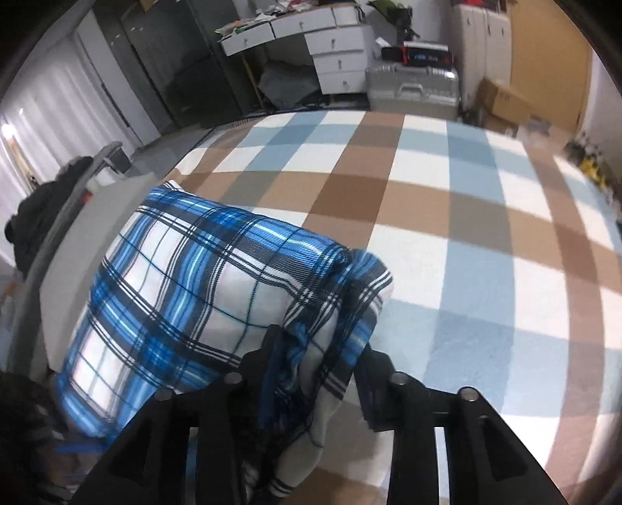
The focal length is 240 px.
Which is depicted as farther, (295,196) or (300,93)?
(300,93)

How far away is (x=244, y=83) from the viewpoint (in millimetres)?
1313

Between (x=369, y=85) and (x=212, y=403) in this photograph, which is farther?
(x=369, y=85)

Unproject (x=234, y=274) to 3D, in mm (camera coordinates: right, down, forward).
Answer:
(-49, 4, 137)

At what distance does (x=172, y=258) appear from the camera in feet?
0.491

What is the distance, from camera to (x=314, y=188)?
243 millimetres

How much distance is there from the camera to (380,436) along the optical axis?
12.1 centimetres

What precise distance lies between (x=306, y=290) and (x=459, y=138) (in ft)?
1.025

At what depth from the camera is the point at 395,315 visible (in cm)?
16.1

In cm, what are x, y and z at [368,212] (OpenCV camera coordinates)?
(4.7, -5.0, 21.3)

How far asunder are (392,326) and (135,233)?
22.3cm

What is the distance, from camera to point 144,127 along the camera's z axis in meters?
1.775

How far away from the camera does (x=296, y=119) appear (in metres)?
0.348

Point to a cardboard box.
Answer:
(502,101)

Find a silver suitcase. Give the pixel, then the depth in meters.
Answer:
[412, 89], 0.836 meters

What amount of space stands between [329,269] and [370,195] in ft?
0.440

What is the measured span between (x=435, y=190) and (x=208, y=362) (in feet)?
0.823

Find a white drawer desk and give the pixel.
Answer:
(334, 51)

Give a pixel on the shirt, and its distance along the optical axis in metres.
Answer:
(175, 295), 0.146 metres

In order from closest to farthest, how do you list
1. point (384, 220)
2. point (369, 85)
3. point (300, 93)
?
point (384, 220), point (369, 85), point (300, 93)

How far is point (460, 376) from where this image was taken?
128 mm
